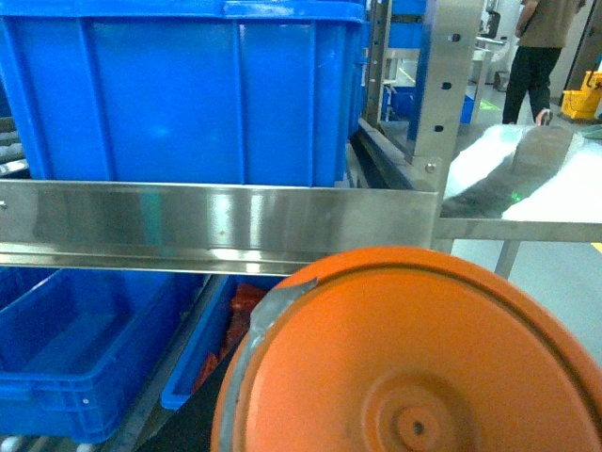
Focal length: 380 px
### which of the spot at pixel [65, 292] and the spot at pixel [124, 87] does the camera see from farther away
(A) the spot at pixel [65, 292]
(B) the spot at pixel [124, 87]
A

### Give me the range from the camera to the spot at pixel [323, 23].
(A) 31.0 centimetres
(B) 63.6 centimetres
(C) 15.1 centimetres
A

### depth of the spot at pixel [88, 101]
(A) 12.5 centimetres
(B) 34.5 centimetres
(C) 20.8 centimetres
B

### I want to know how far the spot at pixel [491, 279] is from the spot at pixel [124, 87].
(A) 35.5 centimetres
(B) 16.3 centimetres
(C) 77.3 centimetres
A

